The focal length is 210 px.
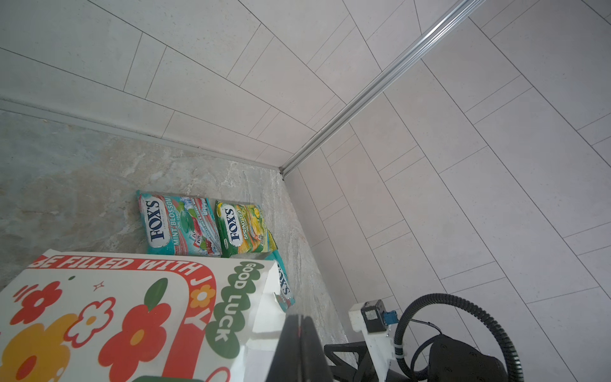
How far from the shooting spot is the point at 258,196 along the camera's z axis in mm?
673

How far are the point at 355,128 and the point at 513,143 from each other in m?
0.408

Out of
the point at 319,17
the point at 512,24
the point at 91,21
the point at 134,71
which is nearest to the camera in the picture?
the point at 91,21

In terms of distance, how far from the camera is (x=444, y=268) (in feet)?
1.923

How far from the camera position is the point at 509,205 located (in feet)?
1.682

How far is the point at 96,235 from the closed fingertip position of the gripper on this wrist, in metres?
0.402

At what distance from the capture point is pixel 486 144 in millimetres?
543

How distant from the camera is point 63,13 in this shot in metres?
0.303

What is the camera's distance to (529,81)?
0.500 metres

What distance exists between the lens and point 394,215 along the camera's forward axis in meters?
0.669

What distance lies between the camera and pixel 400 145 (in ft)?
2.184

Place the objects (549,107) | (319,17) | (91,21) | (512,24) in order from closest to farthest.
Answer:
(91,21) → (319,17) → (549,107) → (512,24)

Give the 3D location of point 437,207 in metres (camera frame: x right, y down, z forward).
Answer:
(0.399, 0.013, 0.600)

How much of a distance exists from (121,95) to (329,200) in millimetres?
640

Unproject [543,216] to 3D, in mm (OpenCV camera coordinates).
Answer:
(553, 27, 476)

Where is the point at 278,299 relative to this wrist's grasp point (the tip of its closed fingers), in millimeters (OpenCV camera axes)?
(-9, 3, 34)

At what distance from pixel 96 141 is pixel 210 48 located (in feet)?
0.901

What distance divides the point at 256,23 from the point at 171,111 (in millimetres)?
258

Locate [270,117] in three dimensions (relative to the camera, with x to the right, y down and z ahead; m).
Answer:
(-0.075, -0.234, 0.628)

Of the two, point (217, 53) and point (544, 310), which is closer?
point (217, 53)

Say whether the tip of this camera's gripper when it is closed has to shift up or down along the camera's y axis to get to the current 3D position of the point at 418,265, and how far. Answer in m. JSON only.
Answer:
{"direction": "down", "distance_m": 0.120}

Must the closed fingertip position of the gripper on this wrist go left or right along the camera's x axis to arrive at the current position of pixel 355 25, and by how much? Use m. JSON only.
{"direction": "right", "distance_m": 0.140}

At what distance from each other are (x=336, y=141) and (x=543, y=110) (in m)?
0.518

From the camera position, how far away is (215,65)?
443 millimetres

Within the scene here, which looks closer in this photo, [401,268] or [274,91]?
[274,91]

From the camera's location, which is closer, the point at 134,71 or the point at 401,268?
the point at 134,71

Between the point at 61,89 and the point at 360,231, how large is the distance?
30.57 inches
